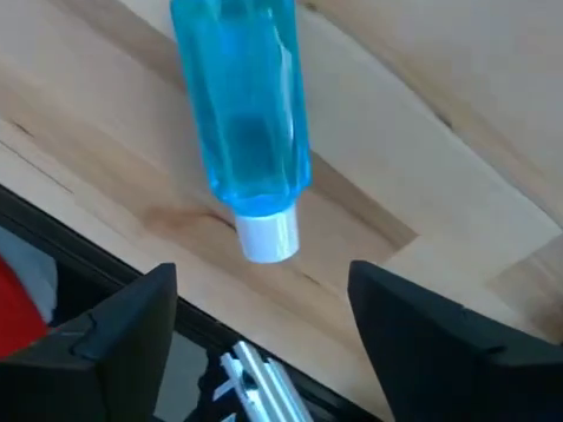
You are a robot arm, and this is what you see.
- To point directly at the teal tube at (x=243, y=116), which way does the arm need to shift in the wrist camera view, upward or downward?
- Up.
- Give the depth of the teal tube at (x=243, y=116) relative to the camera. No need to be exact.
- Roughly 0.11 meters.
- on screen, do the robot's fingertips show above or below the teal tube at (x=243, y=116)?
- Below.
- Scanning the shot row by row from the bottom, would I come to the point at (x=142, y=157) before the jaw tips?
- No.
